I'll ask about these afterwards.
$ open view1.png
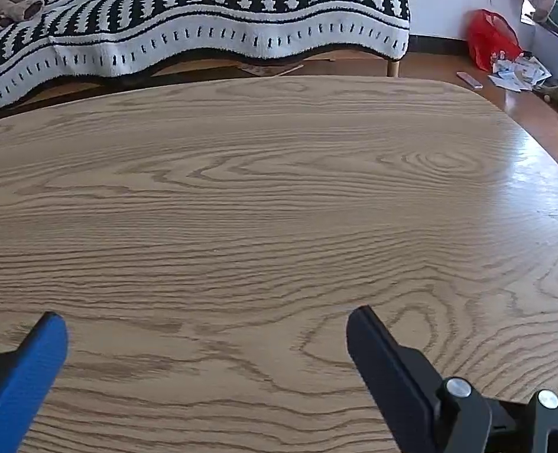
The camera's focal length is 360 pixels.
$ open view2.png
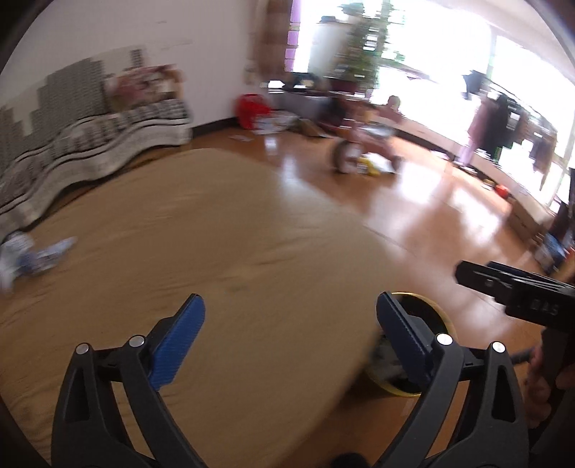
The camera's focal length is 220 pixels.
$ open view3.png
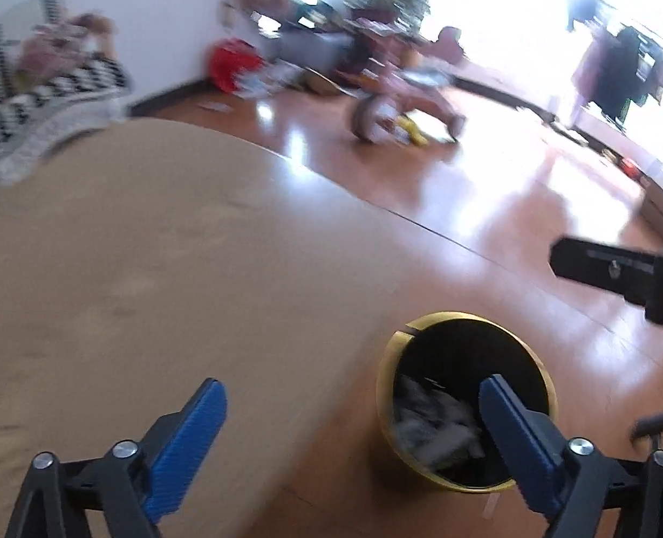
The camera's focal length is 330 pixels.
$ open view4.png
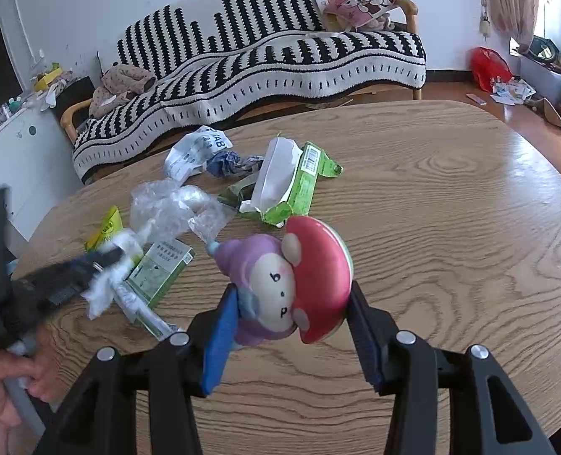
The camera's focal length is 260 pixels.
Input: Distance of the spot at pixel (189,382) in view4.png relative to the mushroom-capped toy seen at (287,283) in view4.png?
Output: About 2.4 inches.
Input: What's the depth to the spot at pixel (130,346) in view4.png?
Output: It's about 8.1 inches away.
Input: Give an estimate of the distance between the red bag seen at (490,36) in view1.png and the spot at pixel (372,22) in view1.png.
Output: I get 51.0 inches.
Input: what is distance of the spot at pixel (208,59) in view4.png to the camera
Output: Looks like 42.8 inches.
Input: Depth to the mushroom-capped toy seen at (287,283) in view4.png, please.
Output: The camera is 4.4 inches from the mushroom-capped toy seen at (287,283) in view4.png.
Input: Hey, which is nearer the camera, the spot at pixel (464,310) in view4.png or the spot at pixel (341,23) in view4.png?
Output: I'd say the spot at pixel (464,310) in view4.png.
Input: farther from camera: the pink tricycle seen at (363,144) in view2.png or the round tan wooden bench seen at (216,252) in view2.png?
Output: It would be the pink tricycle.
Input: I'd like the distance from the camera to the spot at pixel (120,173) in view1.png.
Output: 12.9 inches, roughly.
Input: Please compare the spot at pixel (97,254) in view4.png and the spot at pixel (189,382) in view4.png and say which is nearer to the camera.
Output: the spot at pixel (189,382) in view4.png
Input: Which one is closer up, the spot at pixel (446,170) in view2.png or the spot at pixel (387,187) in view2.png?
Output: Looks like the spot at pixel (387,187) in view2.png.
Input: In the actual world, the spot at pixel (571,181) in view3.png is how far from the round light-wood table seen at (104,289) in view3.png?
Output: That's roughly 79.8 inches.
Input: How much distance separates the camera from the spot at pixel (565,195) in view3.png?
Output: I'd estimate 51.9 inches.
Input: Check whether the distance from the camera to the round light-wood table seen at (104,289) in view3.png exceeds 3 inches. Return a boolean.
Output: True
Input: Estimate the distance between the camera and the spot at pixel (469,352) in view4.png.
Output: That's 2.3 inches.
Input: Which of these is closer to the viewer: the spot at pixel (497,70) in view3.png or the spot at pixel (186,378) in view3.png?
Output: That's the spot at pixel (186,378) in view3.png.
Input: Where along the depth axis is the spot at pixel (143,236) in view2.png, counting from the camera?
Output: Somewhere near 9.9 inches.
